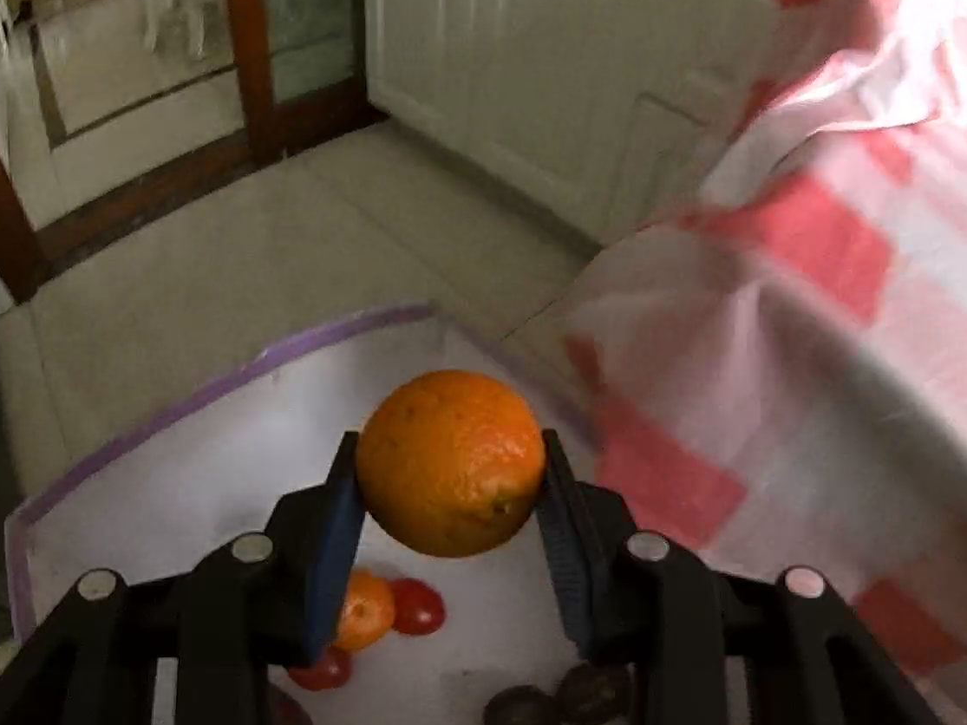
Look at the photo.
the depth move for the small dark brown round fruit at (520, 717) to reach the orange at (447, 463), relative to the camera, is closer
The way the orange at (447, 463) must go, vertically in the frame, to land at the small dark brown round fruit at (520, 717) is down.
